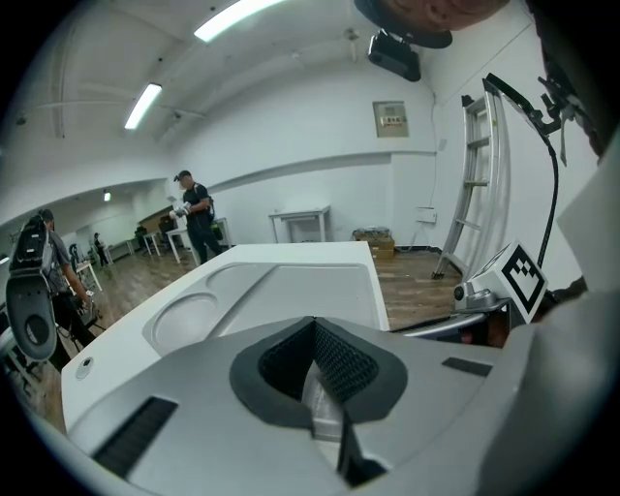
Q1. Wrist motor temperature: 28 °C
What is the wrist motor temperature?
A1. 28 °C

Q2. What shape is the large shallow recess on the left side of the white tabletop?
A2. Round

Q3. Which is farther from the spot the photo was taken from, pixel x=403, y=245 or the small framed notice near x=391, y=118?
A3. Pixel x=403, y=245.

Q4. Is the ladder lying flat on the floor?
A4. No, the ladder is standing upright against the wall.

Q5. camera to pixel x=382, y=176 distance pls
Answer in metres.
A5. About 1.91 m.

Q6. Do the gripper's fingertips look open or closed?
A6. The gripper looks closed, with its fingertips meeting at the far end.

